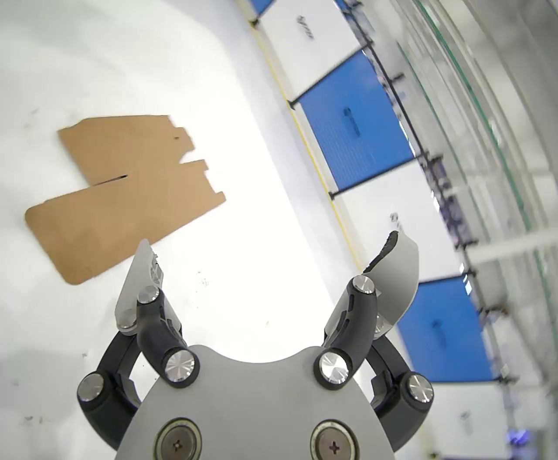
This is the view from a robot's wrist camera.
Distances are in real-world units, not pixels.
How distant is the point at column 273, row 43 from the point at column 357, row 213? 264.0 centimeters
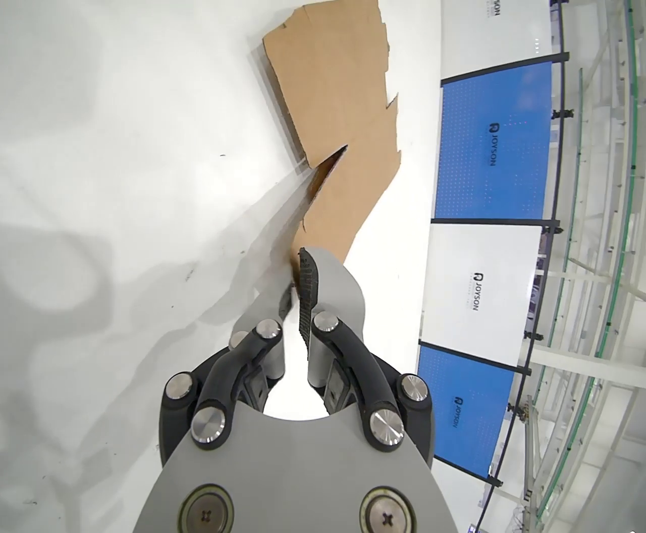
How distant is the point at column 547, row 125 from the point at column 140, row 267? 297.9 centimeters
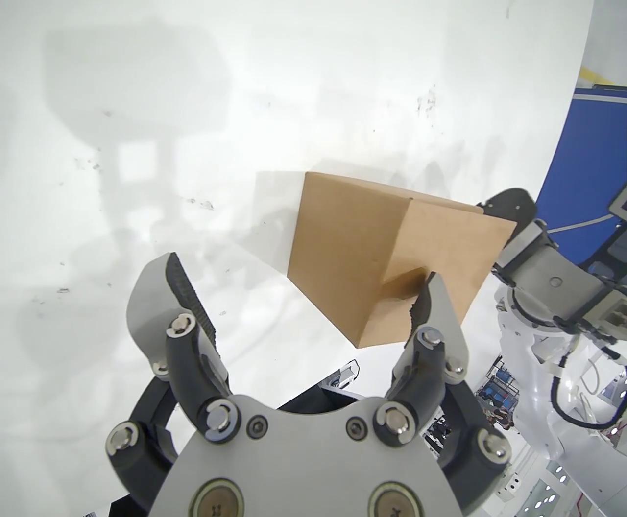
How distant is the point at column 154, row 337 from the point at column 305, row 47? 15.7 centimeters
